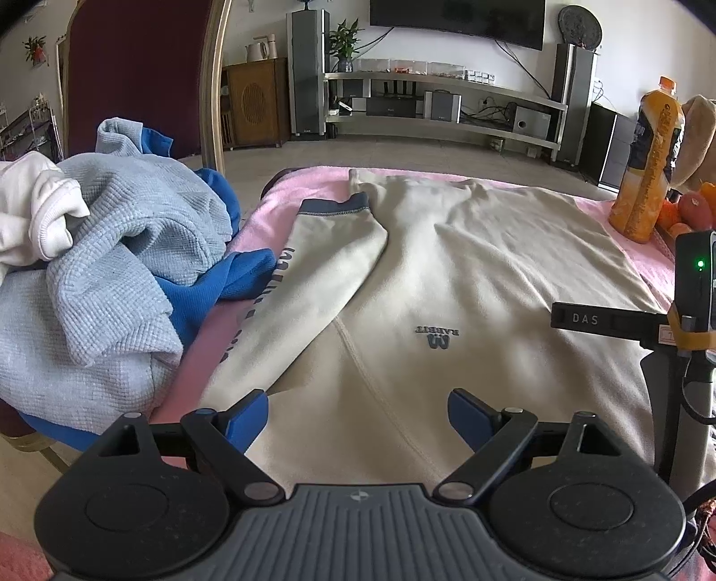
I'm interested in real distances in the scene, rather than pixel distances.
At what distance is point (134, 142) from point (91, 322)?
36.0 cm

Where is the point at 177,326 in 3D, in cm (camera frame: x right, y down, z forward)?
(-14.4, 1.0, 23.2)

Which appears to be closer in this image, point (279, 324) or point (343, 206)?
point (279, 324)

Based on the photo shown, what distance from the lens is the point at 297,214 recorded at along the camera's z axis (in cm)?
38.8

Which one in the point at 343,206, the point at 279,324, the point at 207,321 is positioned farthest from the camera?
the point at 343,206

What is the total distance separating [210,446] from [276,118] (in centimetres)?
231.4

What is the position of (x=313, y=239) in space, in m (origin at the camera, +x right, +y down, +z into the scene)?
(-0.050, -0.079, 0.344)

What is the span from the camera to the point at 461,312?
0.881 feet

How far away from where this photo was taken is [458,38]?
63.85 inches

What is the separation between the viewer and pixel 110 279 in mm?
150

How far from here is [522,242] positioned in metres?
0.366

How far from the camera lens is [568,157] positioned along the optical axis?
1.922 meters

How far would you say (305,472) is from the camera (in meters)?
0.172

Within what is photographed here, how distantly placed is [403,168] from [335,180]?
1351 millimetres

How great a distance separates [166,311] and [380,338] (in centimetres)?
15.0

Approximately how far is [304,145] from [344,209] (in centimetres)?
195.7

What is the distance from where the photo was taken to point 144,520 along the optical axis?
44 mm

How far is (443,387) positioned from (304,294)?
0.392ft

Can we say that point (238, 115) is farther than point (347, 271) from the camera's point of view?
Yes

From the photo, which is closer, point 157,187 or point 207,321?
point 157,187

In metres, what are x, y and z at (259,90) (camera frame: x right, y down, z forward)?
(-0.665, -1.471, 1.740)

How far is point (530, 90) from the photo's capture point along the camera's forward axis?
5.828 feet

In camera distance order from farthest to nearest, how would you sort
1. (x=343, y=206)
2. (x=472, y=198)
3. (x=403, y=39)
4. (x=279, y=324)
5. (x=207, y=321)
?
(x=403, y=39) > (x=472, y=198) > (x=343, y=206) > (x=207, y=321) > (x=279, y=324)
